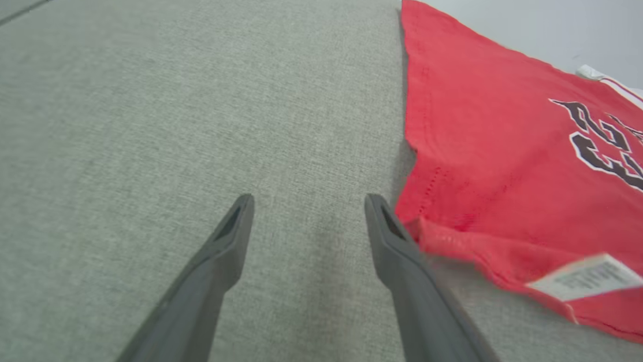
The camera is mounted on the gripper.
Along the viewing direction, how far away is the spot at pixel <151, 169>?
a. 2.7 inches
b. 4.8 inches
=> b
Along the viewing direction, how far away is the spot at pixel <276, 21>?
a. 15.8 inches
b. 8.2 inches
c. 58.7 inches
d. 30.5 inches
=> b
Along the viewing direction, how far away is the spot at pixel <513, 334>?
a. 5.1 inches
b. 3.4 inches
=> a
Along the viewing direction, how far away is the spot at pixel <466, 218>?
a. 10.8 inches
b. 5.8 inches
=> b
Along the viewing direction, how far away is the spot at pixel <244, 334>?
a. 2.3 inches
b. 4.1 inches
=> b
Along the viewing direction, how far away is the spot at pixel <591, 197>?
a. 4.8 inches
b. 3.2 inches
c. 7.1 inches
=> c
